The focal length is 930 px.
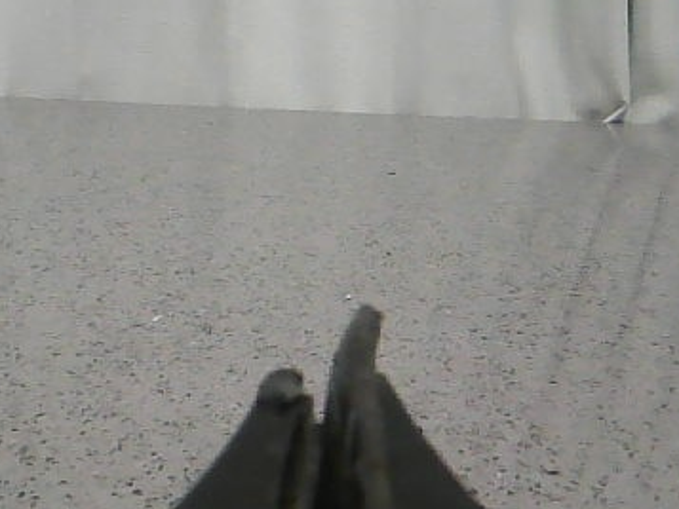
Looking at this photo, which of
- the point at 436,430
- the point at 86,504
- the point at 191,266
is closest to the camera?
the point at 86,504

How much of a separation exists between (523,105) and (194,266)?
0.44 meters

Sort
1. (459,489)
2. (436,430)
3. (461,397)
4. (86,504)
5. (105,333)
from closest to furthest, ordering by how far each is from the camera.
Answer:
(459,489) < (86,504) < (436,430) < (461,397) < (105,333)

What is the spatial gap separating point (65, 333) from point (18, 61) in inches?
17.56

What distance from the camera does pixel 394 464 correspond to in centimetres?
8.9

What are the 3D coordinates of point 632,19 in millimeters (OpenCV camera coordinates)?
(241, -194, 767)

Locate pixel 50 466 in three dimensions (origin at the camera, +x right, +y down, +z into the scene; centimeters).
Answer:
(-8.8, 6.4, 28.7)

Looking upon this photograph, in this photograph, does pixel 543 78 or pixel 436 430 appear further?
pixel 543 78

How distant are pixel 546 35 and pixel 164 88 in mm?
320

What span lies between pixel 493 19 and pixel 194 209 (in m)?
0.36

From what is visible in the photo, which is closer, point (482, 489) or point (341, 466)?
point (341, 466)

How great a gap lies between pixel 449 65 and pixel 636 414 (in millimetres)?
491

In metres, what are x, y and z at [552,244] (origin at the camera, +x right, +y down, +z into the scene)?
(0.115, -0.006, 0.503)

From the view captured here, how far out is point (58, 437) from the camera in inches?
11.87

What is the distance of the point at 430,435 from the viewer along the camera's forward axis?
314mm

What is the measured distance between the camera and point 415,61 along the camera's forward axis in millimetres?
773

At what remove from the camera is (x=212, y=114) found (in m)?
0.75

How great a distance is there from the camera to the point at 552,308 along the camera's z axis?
16.55 inches

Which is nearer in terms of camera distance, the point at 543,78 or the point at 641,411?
the point at 641,411

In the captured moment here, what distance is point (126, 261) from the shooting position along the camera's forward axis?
44.7cm

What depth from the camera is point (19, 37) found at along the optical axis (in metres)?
0.74

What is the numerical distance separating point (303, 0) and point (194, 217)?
0.991 ft

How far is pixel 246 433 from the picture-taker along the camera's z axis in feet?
0.32
